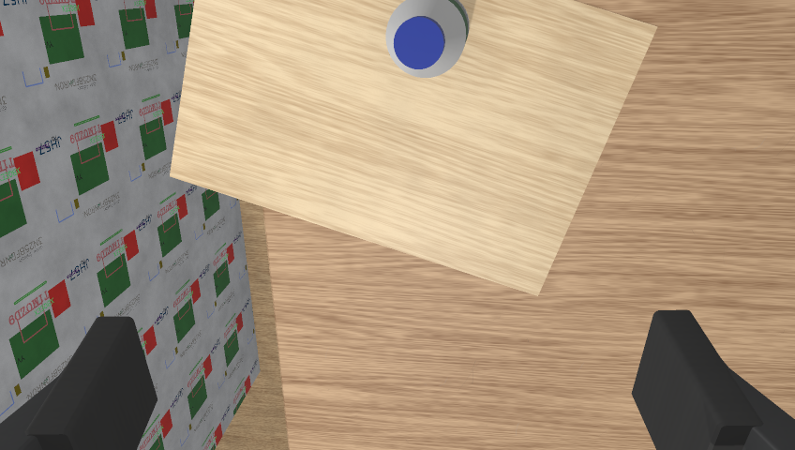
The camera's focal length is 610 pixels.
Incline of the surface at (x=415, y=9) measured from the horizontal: 64°
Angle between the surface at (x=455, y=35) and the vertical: 26°
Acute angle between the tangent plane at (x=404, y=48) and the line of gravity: 90°
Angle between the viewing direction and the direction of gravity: 23°
